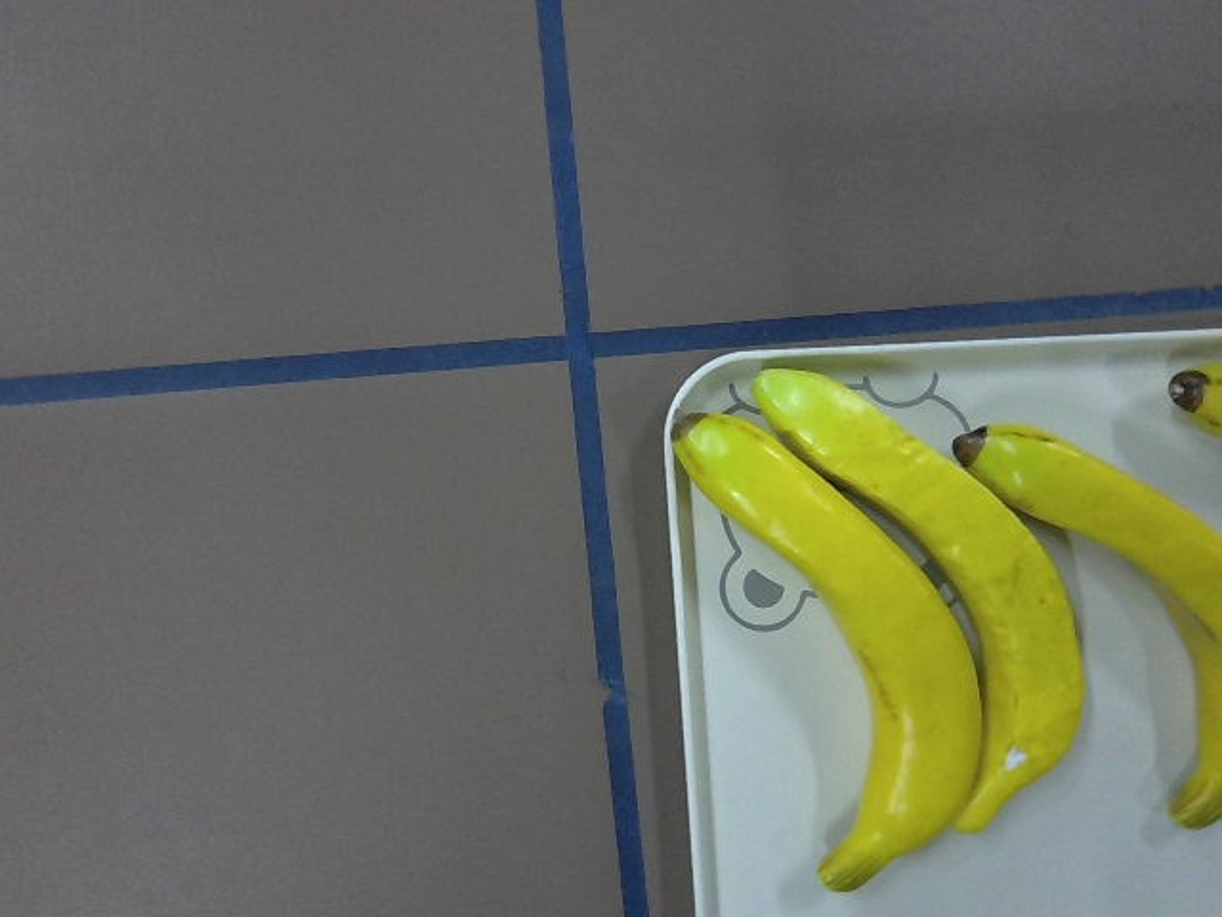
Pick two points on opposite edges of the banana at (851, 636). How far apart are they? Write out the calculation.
Physical size ≈ 15.9 cm
Edge pixels: (787, 451), (923, 845)
Size in pixels = √((923 − 787)² + (845 − 451)²) = 417 px
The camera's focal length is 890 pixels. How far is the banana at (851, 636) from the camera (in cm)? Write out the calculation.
Distance from the camera = focal length × physical size / size in pixels = 890 × 15.9 / 417 = 33.9 cm
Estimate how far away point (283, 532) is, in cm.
33.7
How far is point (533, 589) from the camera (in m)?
0.347
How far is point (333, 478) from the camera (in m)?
0.339
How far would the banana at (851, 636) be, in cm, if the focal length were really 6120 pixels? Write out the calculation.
Distance from the camera = focal length × physical size / size in pixels = 6120 × 15.9 / 417 = 233.4 cm
